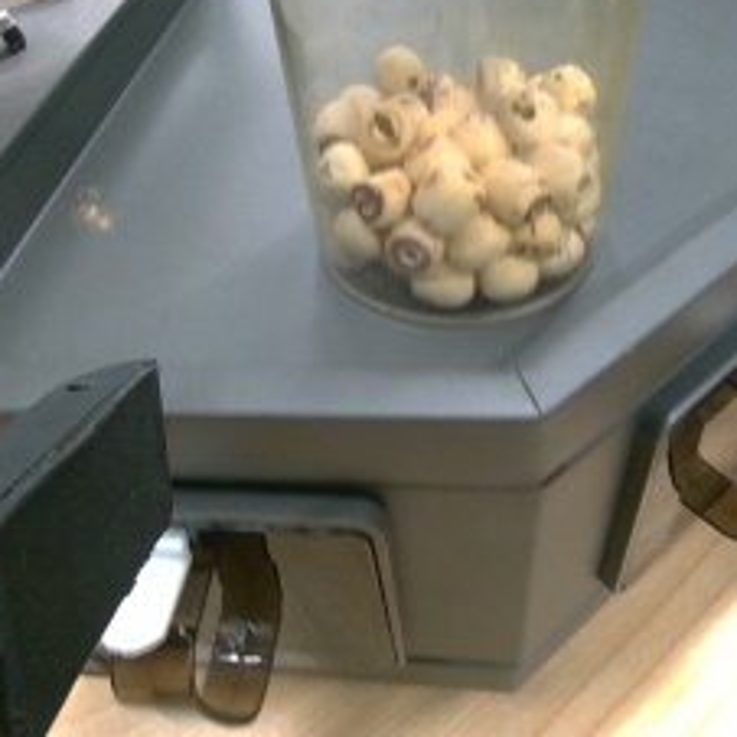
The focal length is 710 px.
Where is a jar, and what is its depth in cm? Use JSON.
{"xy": [458, 53], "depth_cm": 11.0}
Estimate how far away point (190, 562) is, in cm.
13.2
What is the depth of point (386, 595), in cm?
14.9
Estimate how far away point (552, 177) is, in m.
0.13
